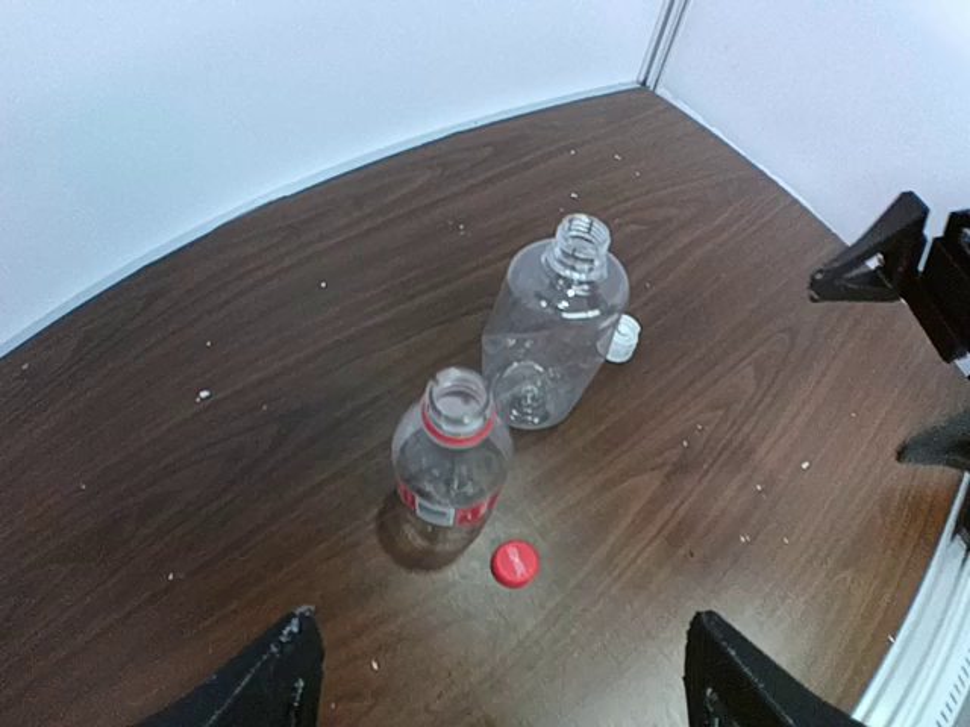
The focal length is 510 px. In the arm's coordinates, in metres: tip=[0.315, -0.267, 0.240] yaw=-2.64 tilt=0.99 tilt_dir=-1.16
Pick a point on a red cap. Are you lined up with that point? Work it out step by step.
Red cap: at (517, 559)
Where the gripper would land if lowered straight down: (453, 656)
Offset right in the picture ≈ 0.039 m
Offset up in the picture ≈ 0.064 m
Picture right, in the arm's axes = (cos(yaw), sin(yaw)) = (cos(-2.64), sin(-2.64)) = (-0.877, -0.481)
Picture up, in the arm's axes = (-sin(yaw), cos(yaw)) = (0.481, -0.877)
Move = offset right · picture right + offset up · picture up = 0.039 · (-0.877, -0.481) + 0.064 · (0.481, -0.877) = (-0.003, -0.075) m
Goal = tip + move = (0.315, -0.267) + (-0.003, -0.075) = (0.312, -0.342) m
Distance to move = √((-0.003)² + (-0.075)²) = 0.075 m
Lined up (within 0.02 m)? 0.075 ≥ 0.02, so no
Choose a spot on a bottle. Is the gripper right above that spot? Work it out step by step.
Bottle: at (564, 296)
Where the gripper would land if lowered straight down: (453, 656)
Offset right in the picture ≈ 0.045 m
Offset up in the picture ≈ 0.173 m
Picture right, in the arm's axes = (cos(yaw), sin(yaw)) = (cos(-2.64), sin(-2.64)) = (-0.877, -0.481)
Picture up, in the arm's axes = (-sin(yaw), cos(yaw)) = (0.481, -0.877)
Move = offset right · picture right + offset up · picture up = 0.045 · (-0.877, -0.481) + 0.173 · (0.481, -0.877) = (0.044, -0.173) m
Goal = tip + move = (0.315, -0.267) + (0.044, -0.173) = (0.359, -0.440) m
Distance to move = √(0.044² + (-0.173)²) = 0.179 m
Lined up (within 0.02 m)? 0.179 ≥ 0.02, so no
